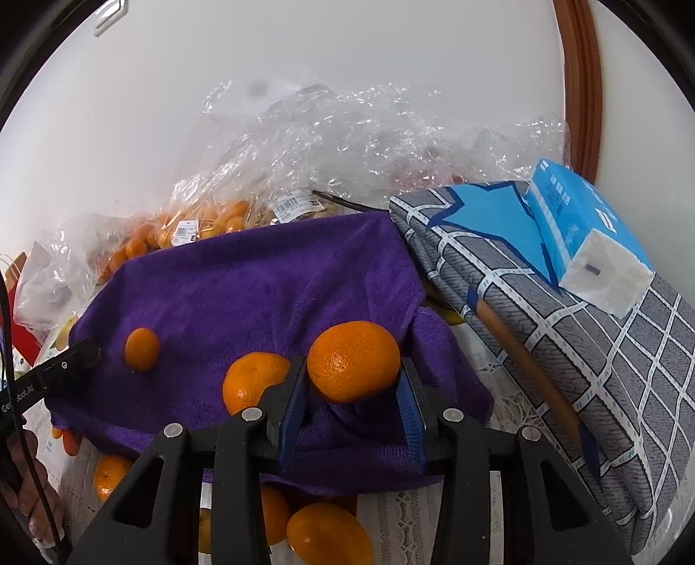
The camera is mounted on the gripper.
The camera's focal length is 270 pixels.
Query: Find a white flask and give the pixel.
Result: Not in frame
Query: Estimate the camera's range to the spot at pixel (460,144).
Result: 30.8 centimeters
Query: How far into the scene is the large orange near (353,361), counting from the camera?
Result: 10.2 centimeters
